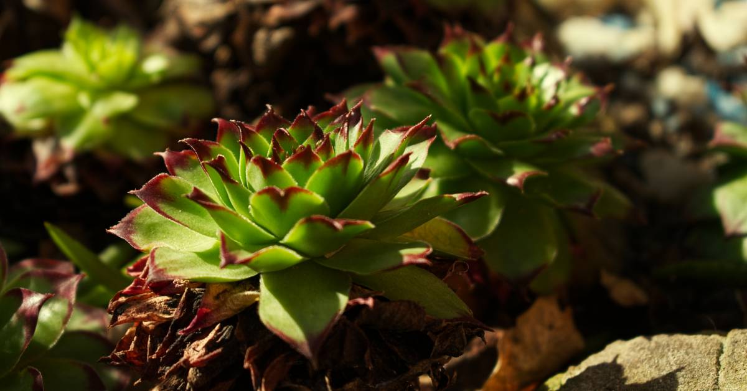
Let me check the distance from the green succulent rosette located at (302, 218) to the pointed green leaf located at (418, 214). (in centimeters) 2.7 cm
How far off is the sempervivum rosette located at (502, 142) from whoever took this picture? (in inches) 11.2 in
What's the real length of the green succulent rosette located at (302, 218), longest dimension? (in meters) 0.076 m
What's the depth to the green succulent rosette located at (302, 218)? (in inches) 9.0 in
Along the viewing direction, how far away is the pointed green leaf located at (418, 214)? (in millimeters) 240 mm
